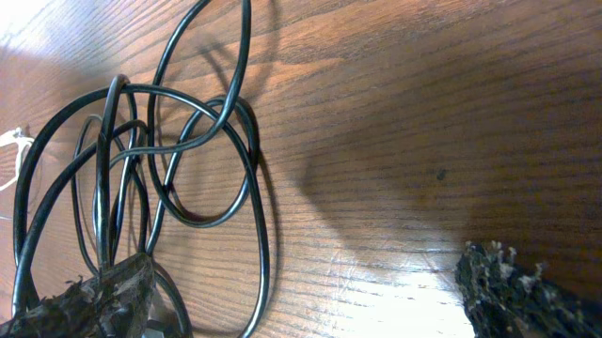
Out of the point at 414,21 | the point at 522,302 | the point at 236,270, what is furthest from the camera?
the point at 236,270

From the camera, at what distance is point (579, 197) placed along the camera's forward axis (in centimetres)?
8.0

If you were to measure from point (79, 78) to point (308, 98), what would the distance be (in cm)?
29.4

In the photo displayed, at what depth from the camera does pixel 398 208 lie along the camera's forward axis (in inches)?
4.32

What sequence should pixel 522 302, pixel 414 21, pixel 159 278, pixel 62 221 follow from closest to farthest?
pixel 522 302
pixel 414 21
pixel 159 278
pixel 62 221

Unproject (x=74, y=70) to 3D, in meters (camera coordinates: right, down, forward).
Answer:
(-0.234, -0.102, 0.317)

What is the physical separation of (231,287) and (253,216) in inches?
1.69

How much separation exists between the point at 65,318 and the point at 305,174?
93mm

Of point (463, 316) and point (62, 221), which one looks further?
point (62, 221)

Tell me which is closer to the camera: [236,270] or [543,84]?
[543,84]

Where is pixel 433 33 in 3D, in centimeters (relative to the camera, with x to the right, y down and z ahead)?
(4.6, -4.6, 10.3)

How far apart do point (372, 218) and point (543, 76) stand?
68 mm

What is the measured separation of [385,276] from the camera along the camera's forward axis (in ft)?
0.37

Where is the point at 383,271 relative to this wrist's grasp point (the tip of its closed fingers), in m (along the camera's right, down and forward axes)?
(0.032, 0.004, 0.018)

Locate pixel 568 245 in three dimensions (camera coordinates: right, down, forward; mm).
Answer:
(73, 21, 81)

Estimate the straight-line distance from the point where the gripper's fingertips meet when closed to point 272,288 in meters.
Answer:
0.06

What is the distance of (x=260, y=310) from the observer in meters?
0.14

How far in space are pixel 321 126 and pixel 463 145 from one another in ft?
0.18

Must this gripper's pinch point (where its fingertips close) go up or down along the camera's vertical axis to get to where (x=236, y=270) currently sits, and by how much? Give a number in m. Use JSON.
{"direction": "down", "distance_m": 0.020}

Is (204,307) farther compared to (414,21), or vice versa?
(204,307)

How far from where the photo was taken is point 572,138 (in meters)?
0.08

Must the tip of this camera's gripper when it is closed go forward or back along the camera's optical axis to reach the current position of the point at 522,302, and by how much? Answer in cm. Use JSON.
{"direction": "back", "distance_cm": 2.4}

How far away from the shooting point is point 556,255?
0.08m

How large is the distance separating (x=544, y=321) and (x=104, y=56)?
1.088 feet

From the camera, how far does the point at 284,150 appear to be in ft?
0.47

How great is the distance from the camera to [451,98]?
0.326 ft

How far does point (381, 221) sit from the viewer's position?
0.372ft
